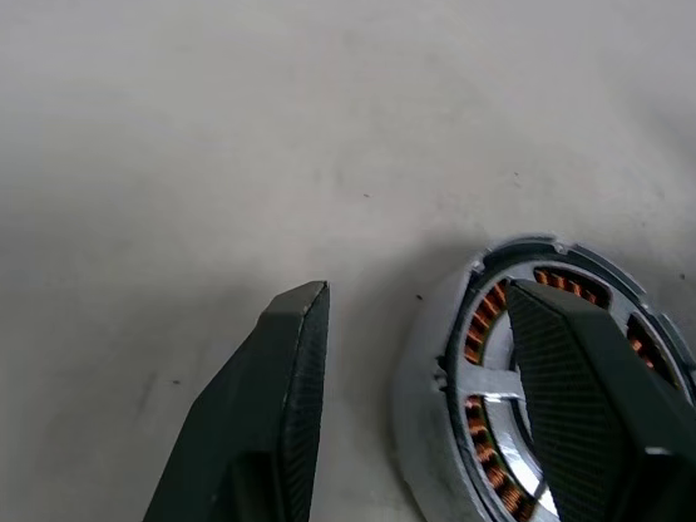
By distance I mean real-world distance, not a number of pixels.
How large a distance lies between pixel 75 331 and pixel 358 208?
0.275 feet

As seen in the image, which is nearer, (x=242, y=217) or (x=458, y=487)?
(x=458, y=487)

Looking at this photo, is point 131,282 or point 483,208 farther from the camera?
point 483,208

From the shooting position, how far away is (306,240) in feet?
0.468

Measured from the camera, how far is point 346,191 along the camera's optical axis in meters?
0.156

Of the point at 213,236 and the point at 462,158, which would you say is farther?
the point at 462,158

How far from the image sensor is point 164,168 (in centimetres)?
13.7

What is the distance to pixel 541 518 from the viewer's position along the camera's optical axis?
0.109m

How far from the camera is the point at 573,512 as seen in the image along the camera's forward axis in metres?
0.075

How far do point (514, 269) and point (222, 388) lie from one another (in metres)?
0.098

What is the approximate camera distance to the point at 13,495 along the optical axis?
0.092m

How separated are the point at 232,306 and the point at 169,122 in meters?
0.059

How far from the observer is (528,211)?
187 millimetres

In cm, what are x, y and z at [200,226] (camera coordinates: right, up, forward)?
(-4.0, 0.9, 13.4)

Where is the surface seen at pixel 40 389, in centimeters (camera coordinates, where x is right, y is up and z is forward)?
(-6.3, -2.6, 10.2)

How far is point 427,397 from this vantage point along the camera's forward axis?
11.6 centimetres

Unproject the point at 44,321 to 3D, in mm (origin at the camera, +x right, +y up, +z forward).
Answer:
(-66, -13, 109)

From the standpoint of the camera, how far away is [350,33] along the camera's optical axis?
0.192m

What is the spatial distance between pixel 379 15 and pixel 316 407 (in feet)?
0.575

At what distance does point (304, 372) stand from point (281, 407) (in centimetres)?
1.1

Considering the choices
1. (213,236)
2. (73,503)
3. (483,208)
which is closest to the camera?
(73,503)

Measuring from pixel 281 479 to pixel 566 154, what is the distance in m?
0.200

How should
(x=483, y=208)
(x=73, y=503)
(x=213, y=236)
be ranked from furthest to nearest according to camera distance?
(x=483, y=208) → (x=213, y=236) → (x=73, y=503)
